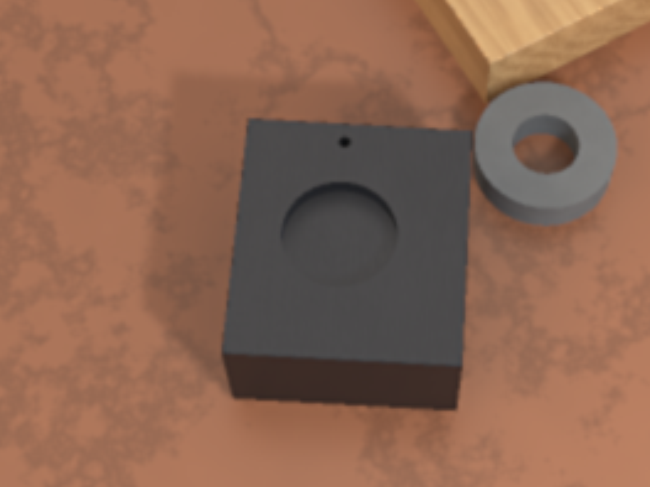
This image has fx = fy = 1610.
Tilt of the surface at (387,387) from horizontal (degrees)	90
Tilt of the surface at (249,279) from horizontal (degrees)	0
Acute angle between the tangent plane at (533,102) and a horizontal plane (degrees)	1
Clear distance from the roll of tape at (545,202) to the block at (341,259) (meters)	0.006
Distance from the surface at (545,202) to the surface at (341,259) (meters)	0.107
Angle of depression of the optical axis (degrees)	65
